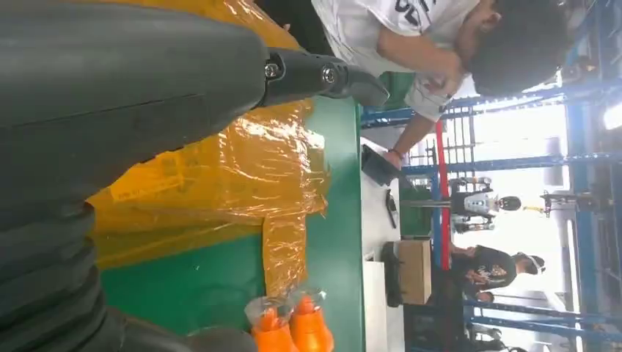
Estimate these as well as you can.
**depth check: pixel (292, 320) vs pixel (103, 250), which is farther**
pixel (292, 320)

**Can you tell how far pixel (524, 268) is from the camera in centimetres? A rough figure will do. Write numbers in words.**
two hundred twenty-seven centimetres

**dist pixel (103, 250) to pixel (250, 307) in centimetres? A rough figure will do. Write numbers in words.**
twenty centimetres

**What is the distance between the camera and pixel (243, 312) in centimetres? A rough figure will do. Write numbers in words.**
forty centimetres

